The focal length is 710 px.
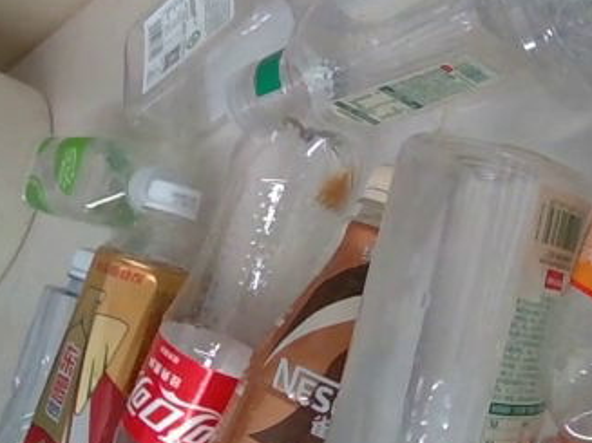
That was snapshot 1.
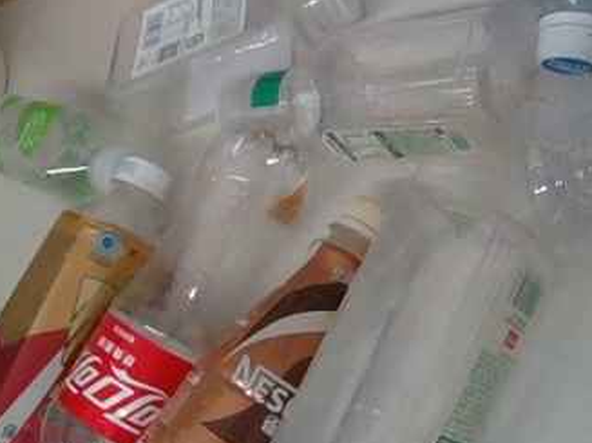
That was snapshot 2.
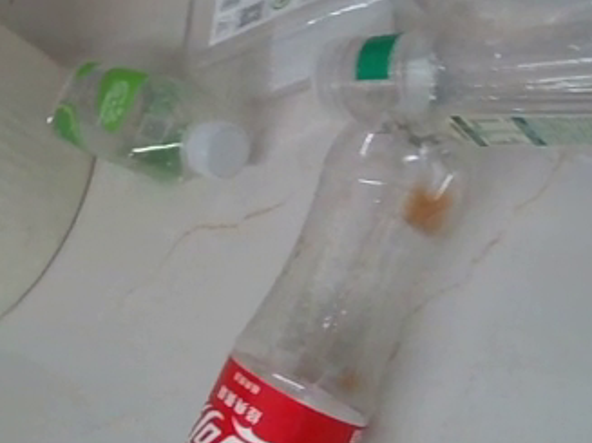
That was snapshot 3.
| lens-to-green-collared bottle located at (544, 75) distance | 0.264 metres. |
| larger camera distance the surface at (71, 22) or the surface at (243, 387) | The surface at (71, 22). |
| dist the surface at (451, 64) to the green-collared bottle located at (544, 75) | 0.043 metres. |
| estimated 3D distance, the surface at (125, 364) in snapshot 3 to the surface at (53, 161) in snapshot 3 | 0.151 metres. |
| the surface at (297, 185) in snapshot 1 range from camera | 0.342 metres. |
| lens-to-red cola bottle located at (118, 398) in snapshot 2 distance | 0.325 metres. |
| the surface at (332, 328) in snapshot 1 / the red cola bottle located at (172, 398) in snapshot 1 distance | 0.086 metres. |
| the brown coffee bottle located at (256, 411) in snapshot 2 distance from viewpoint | 0.291 metres. |
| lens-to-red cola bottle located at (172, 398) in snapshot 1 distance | 0.321 metres. |
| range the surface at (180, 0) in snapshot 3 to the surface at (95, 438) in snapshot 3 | 0.302 metres. |
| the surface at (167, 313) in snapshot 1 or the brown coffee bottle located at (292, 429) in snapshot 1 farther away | The surface at (167, 313) in snapshot 1. |
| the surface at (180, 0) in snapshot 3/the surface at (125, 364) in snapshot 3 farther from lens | The surface at (180, 0) in snapshot 3. |
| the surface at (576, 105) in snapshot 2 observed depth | 0.266 metres. |
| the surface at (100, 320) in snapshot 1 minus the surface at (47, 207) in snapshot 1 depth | -0.114 metres. |
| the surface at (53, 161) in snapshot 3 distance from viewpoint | 0.475 metres. |
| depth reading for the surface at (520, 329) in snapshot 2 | 0.270 metres. |
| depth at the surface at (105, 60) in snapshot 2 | 0.564 metres. |
